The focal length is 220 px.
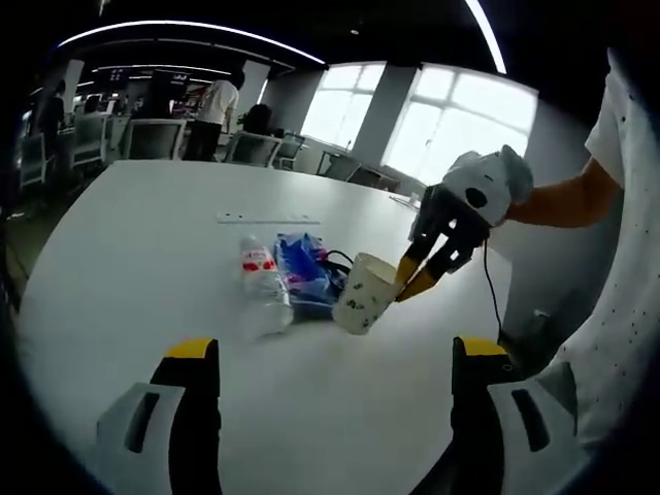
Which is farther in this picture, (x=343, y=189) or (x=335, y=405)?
(x=343, y=189)

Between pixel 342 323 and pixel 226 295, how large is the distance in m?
0.171

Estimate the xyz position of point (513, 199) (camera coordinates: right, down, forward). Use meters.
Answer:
(0.172, -0.045, 0.155)

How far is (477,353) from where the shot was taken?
7.7cm

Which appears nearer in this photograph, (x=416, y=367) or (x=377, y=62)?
(x=416, y=367)

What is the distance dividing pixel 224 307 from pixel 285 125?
5.616 m

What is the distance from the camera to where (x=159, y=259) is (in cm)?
27.2

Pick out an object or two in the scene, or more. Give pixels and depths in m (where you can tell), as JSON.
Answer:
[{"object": "white table", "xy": [155, 237], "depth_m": 0.307}, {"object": "white paper cup", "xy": [363, 296], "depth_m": 0.226}, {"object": "black cable", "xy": [337, 270]}, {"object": "clear plastic bottle", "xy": [264, 281]}, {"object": "blue packet", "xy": [302, 265], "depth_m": 0.355}, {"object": "thin white strip", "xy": [266, 218], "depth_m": 0.542}]

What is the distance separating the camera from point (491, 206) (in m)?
0.161

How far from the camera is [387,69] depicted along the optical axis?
8.442ft

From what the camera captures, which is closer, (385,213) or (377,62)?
(385,213)

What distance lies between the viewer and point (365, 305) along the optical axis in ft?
0.745

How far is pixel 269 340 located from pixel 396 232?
2.243ft

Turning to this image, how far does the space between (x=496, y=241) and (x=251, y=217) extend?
2.332 meters

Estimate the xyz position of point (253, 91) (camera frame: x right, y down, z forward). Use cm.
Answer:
(-219.0, -412.5, 442.4)

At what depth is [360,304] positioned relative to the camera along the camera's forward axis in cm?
22.9

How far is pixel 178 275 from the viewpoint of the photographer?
268 mm

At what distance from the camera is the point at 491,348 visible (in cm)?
7.7
